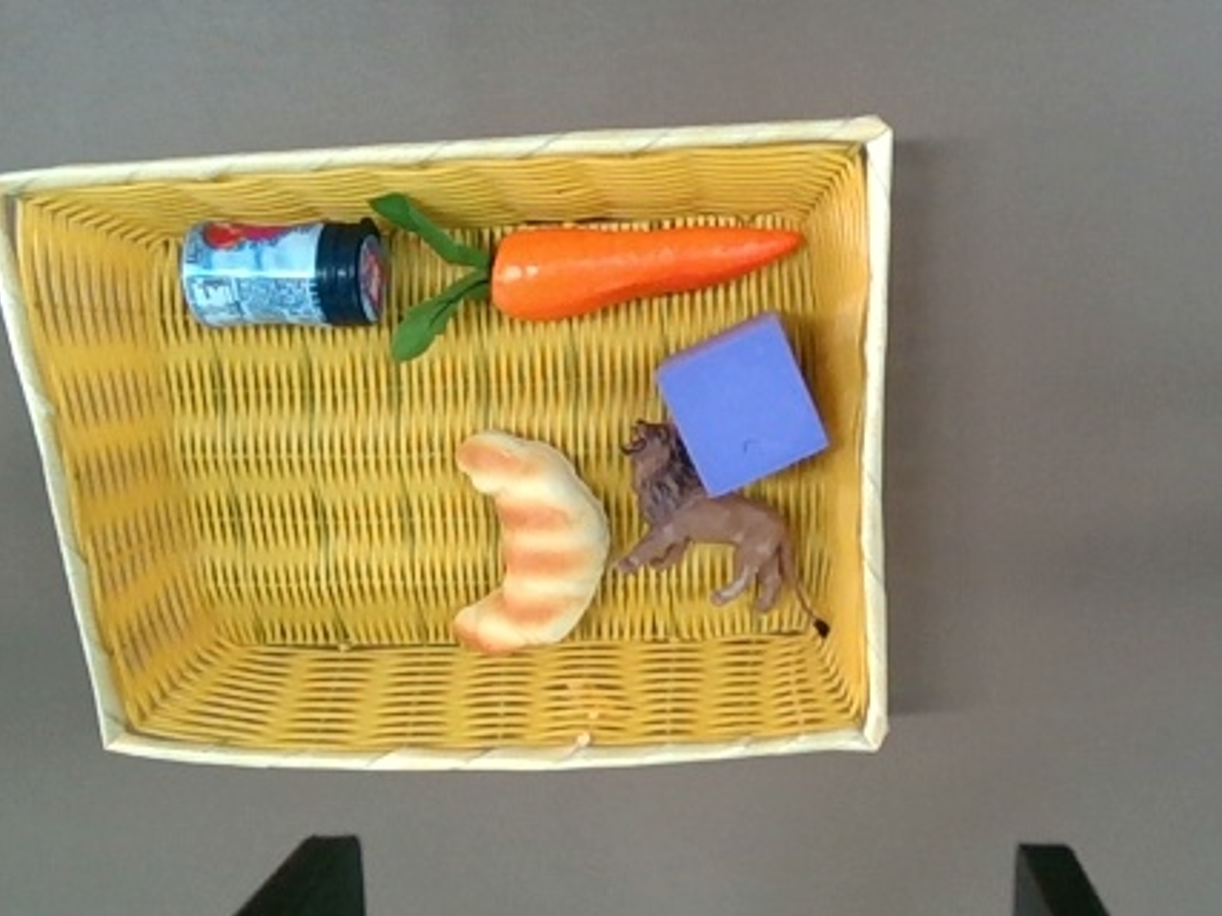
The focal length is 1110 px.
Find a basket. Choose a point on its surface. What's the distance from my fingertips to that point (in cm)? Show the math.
Where the fingertips would meet: at (701, 868), depth: about 16.4 cm
Basket: at (273, 530), depth: about 57.4 cm
Ahead = object depth - fingertip depth = 57.4 - 16.4 = 41.0 cm
Right of the fingertips: about -25.0 cm
Down from the fingertips: about -2.6 cm
Straight-line distance = sqrt(ahead^2 + right^2 + down^2) = sqrt(41.0^2 + (-25.0)^2 + (-2.6)^2) = 48.1 cm
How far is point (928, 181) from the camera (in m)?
0.527
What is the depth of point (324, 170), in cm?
46.8
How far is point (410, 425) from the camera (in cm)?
55.8
